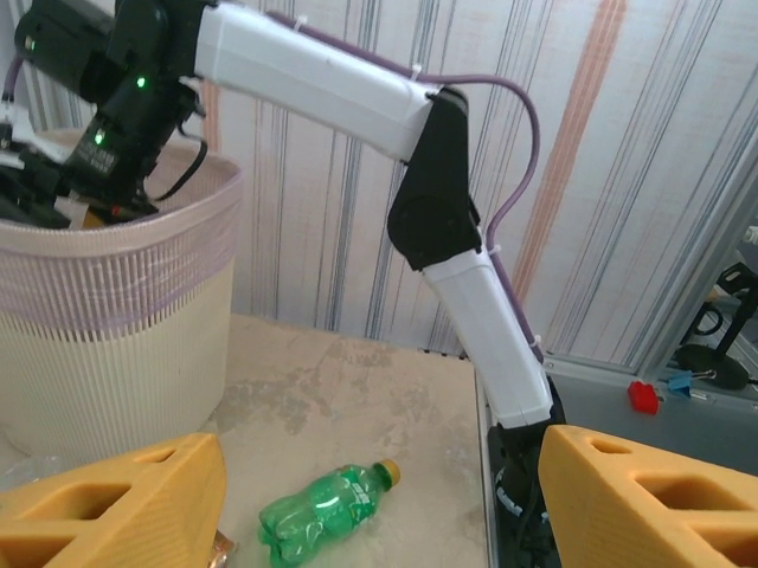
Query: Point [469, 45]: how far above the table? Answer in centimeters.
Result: 44.8
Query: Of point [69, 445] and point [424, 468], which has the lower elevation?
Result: point [424, 468]
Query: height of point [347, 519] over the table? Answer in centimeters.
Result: 4.6
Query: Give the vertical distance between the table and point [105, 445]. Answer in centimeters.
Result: 7.1
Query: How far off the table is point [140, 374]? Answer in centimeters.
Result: 15.4
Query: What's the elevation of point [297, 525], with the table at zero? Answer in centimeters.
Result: 5.7
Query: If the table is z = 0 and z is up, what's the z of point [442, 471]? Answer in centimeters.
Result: 0.0
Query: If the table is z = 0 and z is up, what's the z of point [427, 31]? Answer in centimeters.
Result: 45.7
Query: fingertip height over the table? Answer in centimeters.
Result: 38.4
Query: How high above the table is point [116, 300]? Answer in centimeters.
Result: 24.0
